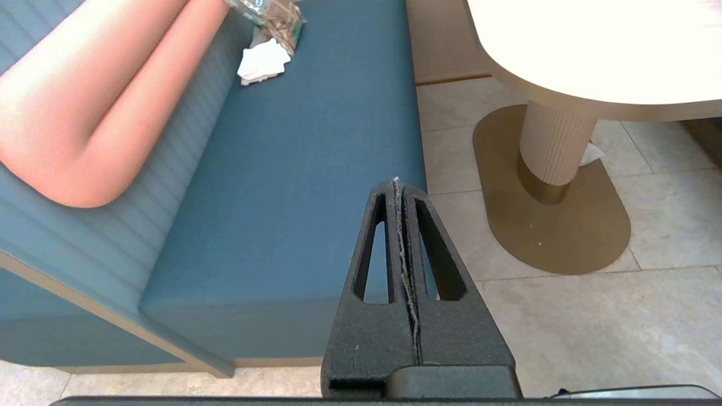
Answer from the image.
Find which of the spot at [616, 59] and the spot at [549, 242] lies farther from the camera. the spot at [549, 242]
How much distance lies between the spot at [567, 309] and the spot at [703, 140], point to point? 81.8 cm
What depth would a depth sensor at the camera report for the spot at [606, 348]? 88.7 cm
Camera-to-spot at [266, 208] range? 72.5 cm
